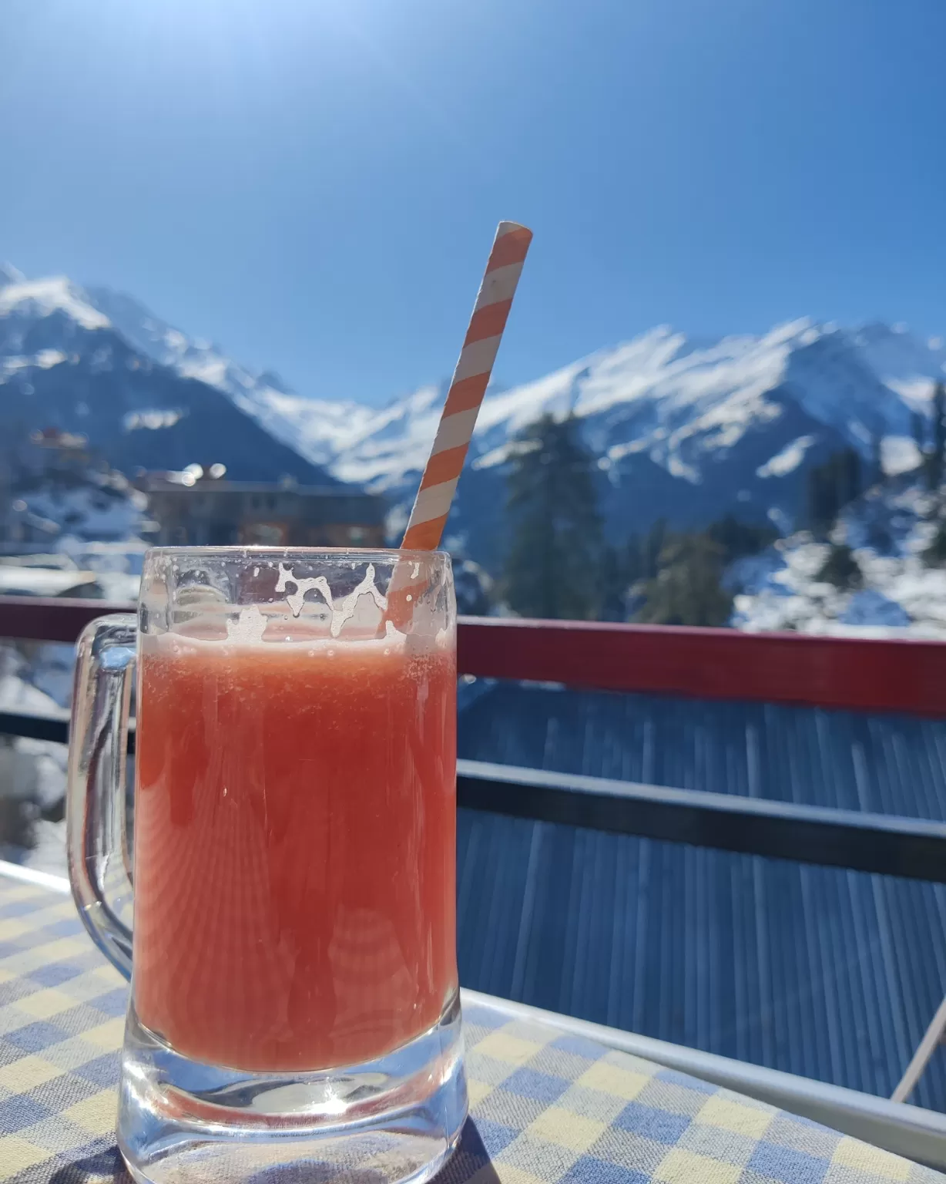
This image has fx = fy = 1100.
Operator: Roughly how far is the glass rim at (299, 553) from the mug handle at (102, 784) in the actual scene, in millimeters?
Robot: Roughly 88 millimeters in a straight line.
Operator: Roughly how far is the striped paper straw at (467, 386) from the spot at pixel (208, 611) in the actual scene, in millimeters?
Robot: Roughly 85 millimeters in a straight line.
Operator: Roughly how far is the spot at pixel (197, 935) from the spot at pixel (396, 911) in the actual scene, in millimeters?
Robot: Roughly 45 millimeters in a straight line.
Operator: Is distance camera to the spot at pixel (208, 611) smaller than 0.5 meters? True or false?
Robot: true
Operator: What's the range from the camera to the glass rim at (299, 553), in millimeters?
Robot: 252 millimeters.
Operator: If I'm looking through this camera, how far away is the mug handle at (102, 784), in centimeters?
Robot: 28.6 centimeters.
